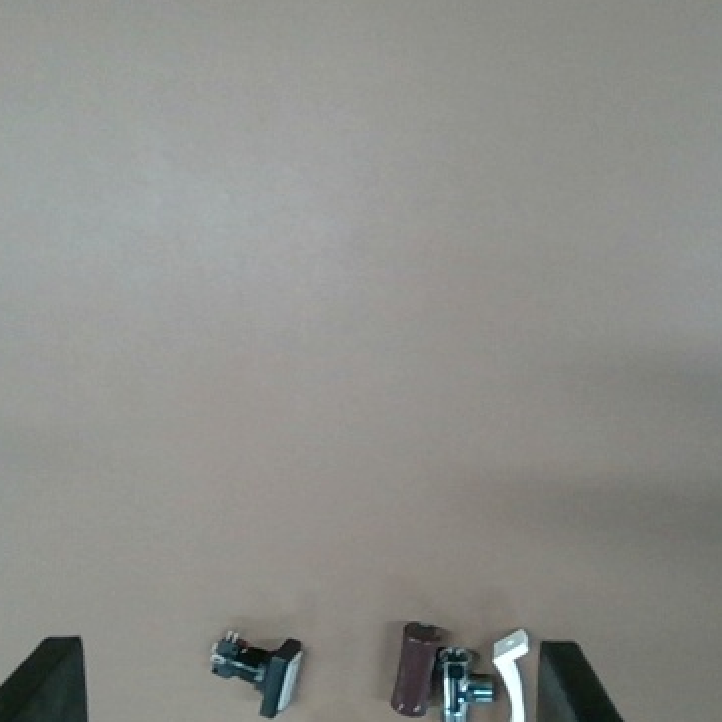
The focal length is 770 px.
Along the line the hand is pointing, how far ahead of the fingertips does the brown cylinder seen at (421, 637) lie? 374 mm
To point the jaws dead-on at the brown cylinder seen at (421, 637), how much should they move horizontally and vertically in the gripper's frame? Right: 54 mm and down: 146 mm
